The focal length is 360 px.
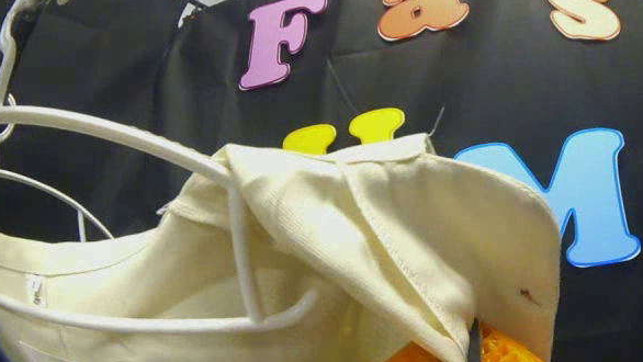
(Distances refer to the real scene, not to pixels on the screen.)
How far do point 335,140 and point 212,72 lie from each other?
493mm

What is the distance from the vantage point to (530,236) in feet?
0.36

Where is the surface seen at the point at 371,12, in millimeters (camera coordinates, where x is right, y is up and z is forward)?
(86, 452, 748)

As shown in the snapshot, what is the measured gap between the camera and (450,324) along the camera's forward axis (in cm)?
10.4

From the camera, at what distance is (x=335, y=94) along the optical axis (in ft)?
2.43

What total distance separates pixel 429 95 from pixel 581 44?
1.175ft

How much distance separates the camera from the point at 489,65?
23.72 inches

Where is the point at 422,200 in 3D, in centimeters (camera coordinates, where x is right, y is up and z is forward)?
(3.9, -0.8, 13.0)

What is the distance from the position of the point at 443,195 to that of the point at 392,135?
1.820 ft

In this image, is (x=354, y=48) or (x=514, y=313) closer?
(x=514, y=313)

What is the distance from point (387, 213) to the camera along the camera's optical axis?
0.13m

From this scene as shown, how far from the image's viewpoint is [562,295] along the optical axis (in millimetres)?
483

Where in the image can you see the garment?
(375,229)

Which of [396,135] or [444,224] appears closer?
[444,224]

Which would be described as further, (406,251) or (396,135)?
(396,135)

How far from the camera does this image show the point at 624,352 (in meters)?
0.40

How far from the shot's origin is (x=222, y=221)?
0.16 m

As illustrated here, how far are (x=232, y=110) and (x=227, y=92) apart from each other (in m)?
0.07

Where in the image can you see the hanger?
[128, 136]
